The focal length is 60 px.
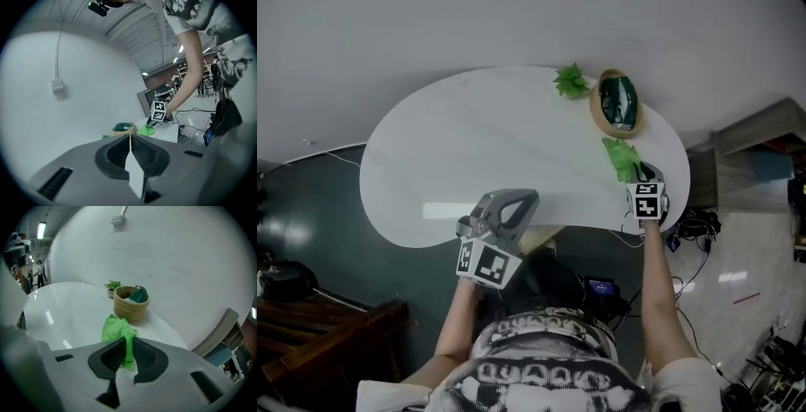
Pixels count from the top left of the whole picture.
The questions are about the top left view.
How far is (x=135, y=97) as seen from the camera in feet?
3.684

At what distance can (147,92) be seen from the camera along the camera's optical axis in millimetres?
1330

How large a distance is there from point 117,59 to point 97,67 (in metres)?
0.567

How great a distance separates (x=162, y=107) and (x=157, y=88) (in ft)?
11.246

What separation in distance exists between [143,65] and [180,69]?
10.279 feet

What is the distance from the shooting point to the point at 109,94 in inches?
26.27

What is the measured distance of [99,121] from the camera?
0.494m

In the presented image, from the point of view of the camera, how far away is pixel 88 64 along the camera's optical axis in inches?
20.48

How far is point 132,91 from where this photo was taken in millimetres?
1095

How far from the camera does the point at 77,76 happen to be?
41.4 cm

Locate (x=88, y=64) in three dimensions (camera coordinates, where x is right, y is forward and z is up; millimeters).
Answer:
(-438, 513, 419)

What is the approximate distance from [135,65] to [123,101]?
1.469 m

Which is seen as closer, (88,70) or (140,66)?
(88,70)

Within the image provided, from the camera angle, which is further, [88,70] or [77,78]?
[88,70]

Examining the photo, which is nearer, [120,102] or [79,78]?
[79,78]

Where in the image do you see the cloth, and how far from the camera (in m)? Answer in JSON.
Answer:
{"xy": [146, 129], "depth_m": 0.411}

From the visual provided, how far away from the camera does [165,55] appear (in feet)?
8.393

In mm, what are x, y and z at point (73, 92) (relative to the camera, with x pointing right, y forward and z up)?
(-435, 371, 84)
